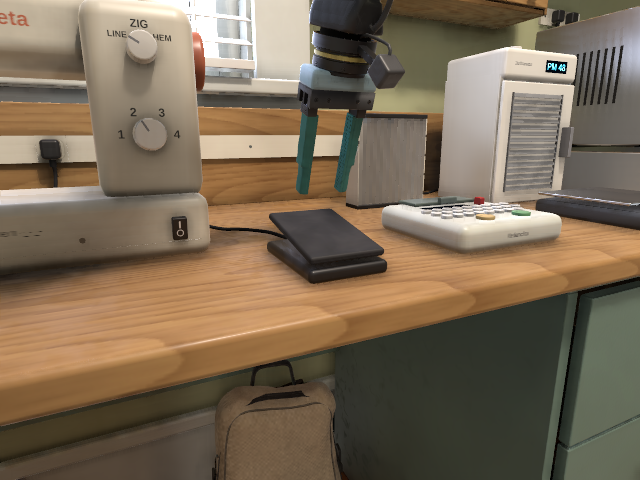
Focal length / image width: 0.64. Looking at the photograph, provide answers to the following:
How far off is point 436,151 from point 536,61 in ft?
1.005

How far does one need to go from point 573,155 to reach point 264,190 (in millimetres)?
717

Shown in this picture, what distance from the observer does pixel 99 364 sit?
0.251 m

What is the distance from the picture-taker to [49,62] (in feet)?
1.402

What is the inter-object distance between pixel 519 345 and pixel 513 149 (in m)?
0.416

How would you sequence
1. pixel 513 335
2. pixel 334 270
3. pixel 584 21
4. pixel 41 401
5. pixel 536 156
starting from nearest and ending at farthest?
pixel 41 401
pixel 334 270
pixel 513 335
pixel 536 156
pixel 584 21

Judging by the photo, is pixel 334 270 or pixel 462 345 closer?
pixel 334 270

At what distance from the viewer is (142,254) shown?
1.483 ft

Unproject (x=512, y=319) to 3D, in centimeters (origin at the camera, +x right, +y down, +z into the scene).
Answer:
(26.0, 10.7, 56.0)

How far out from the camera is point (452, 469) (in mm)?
708

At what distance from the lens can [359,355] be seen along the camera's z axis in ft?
3.191

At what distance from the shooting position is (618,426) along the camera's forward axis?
571 mm

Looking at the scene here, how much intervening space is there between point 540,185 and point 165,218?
0.746 metres

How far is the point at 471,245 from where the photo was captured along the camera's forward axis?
0.462m

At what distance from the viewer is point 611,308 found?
19.61 inches

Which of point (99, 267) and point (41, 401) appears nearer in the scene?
point (41, 401)

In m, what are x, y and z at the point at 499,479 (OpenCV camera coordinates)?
(0.265, 0.353, 0.612)

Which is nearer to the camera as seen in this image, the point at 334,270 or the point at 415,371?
the point at 334,270

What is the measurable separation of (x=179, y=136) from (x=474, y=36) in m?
0.977

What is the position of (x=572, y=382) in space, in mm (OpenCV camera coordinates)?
(311, 176, 512)

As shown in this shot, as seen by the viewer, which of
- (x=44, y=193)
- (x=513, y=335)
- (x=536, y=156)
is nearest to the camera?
(x=44, y=193)

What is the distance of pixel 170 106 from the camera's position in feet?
1.459

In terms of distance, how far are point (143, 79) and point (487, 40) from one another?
1031mm
